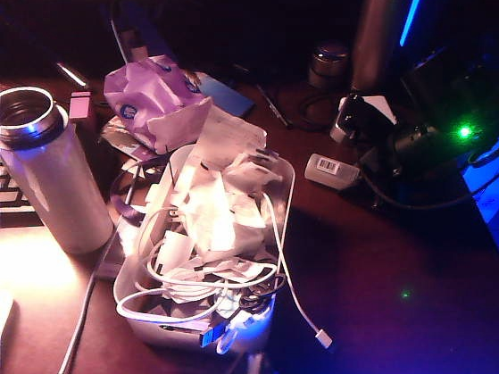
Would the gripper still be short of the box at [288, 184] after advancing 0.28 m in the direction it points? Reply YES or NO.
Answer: YES
